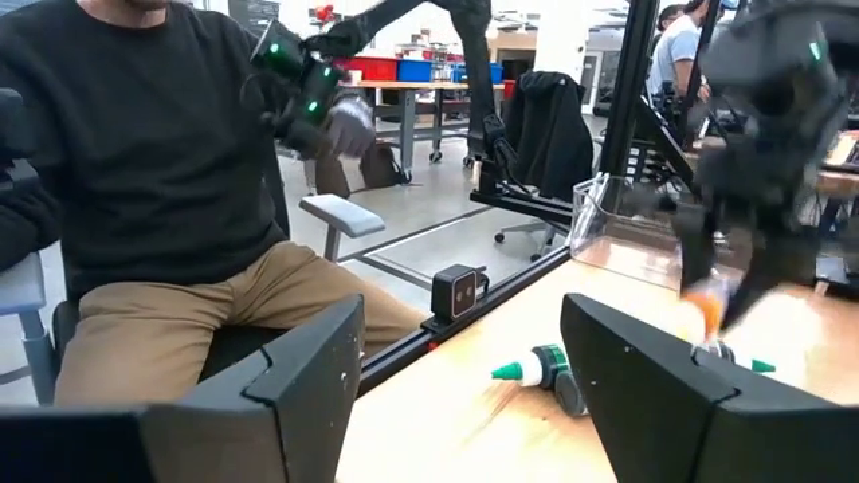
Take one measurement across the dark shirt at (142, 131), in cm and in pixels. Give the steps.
Physical size ≈ 36.7 cm
Edges: (142, 30), (142, 281)
Size in pixels = 281 − 30 = 251 px
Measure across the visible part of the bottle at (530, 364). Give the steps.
Physical size ≈ 2.6 cm
Edges: (530, 352), (530, 385)
Size in pixels = 385 − 352 = 33 px
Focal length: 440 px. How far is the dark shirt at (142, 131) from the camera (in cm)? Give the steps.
Distance = focal length × physical size / size in pixels = 440 × 36.7 / 251 = 64.3 cm
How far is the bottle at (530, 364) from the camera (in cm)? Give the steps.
Distance = focal length × physical size / size in pixels = 440 × 2.6 / 33 = 34.7 cm
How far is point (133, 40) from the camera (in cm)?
60.2
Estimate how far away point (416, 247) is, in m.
2.77
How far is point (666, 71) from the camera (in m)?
2.44
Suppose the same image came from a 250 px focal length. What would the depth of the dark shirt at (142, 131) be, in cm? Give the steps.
Distance = focal length × physical size / size in pixels = 250 × 36.7 / 251 = 36.6 cm
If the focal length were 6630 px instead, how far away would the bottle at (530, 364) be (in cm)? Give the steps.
Distance = focal length × physical size / size in pixels = 6630 × 2.6 / 33 = 522.4 cm
